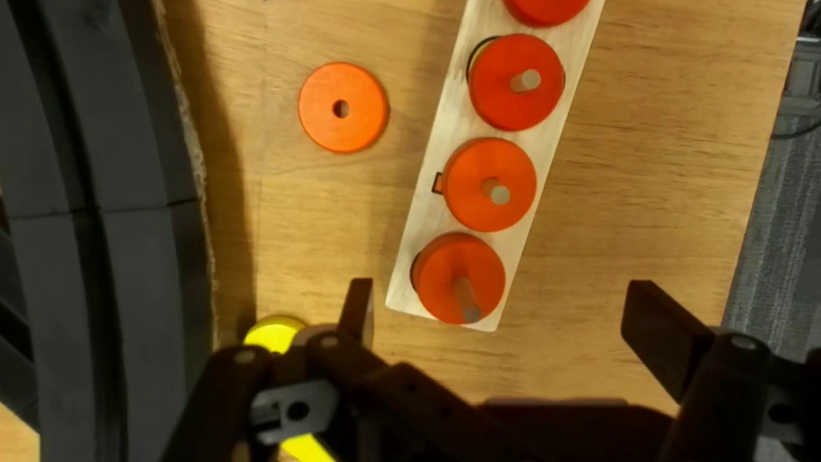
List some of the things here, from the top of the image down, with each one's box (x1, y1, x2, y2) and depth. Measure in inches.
wooden peg board: [386, 0, 604, 331]; 8.0 in
black curved plastic track: [0, 0, 212, 461]; 6.7 in
orange wooden disc: [469, 34, 565, 131]; 7.3 in
orange wooden disc: [298, 62, 388, 153]; 8.1 in
orange wooden disc: [442, 138, 537, 232]; 7.3 in
orange wooden disc: [411, 233, 506, 324]; 7.6 in
yellow disc: [243, 316, 335, 462]; 8.7 in

